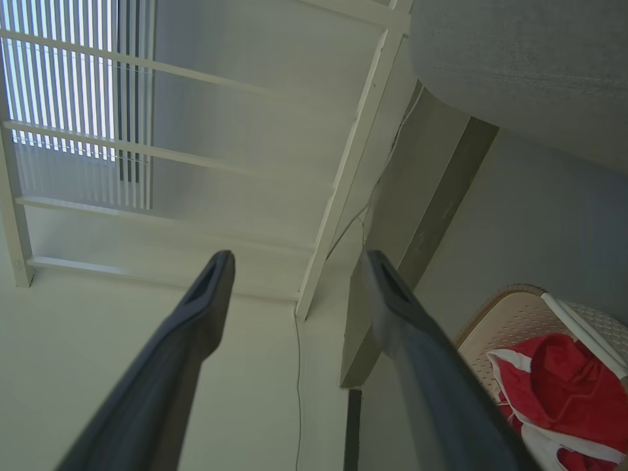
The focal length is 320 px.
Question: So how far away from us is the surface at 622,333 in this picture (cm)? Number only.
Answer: 38.5

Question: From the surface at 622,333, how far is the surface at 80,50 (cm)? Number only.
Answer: 103.9

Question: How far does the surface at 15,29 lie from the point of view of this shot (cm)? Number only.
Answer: 61.2

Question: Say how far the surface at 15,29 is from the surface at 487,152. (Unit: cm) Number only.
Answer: 105.7

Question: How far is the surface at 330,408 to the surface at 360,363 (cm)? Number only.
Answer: 18.9

